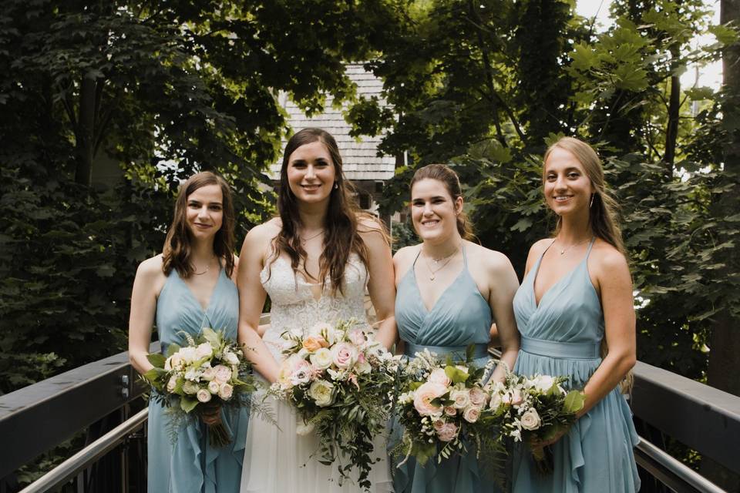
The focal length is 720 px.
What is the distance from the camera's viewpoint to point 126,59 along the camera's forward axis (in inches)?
270

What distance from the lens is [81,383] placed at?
2.79 metres

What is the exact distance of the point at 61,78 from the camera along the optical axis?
6.55 meters

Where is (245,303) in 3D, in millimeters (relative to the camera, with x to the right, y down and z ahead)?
(-588, 271, 3398)

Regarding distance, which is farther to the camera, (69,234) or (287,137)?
(287,137)

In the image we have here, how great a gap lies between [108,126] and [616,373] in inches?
332

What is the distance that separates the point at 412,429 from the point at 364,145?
13.6 m

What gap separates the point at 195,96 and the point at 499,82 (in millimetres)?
3796

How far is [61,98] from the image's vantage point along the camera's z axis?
22.5 feet

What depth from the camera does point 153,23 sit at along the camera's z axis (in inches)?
338

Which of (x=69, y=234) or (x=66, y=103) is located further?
(x=66, y=103)

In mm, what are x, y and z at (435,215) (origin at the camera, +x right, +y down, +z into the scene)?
(298, -141, 3254)

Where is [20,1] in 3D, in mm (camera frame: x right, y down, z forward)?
(-3311, -2318, 6820)

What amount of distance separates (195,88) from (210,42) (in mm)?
2256

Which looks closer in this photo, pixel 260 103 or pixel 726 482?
pixel 726 482

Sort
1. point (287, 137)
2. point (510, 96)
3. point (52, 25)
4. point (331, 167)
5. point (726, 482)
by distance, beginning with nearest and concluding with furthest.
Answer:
1. point (331, 167)
2. point (726, 482)
3. point (52, 25)
4. point (510, 96)
5. point (287, 137)

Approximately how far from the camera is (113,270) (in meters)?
6.96

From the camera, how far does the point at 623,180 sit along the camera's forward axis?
5.95 meters

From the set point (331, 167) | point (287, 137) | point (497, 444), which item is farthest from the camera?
point (287, 137)

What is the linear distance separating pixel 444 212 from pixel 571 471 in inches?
48.2

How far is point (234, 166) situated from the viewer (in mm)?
7785

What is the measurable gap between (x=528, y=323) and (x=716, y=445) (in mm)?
905

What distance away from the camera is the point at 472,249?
3.39 m
